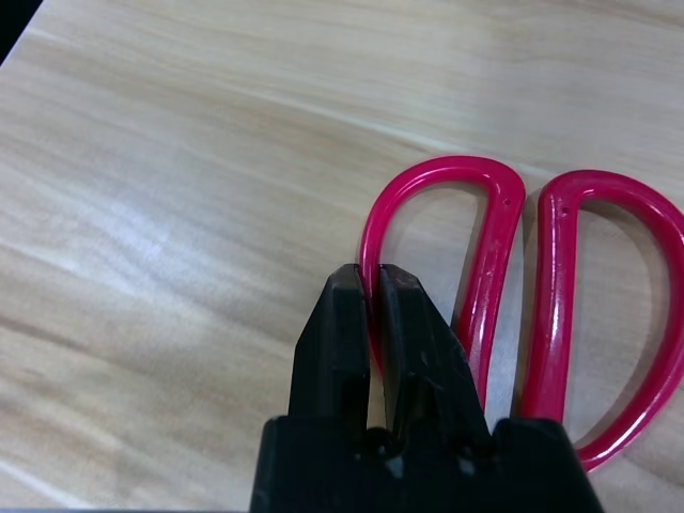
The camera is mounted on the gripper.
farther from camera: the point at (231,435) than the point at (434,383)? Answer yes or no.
Yes.
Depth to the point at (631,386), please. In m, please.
Roughly 0.110m.
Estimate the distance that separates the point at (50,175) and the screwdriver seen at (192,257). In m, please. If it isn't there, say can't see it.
can't see it
